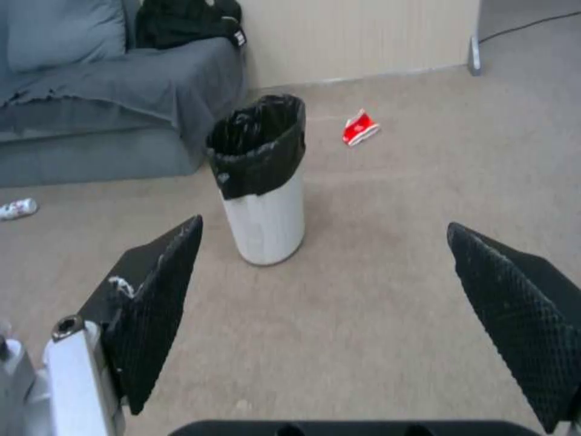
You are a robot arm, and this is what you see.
the spot at 164,26 z distance from camera (cm) = 145.5
Euclidean distance the spot at 63,207 to the spot at 459,145 (cm) = 148.7
distance camera to the spot at 437,223 (cm) = 78.1
nearer of the spot at 459,145 and the spot at 462,92 = spot at 459,145
range to the spot at 117,36 (cm) = 146.3
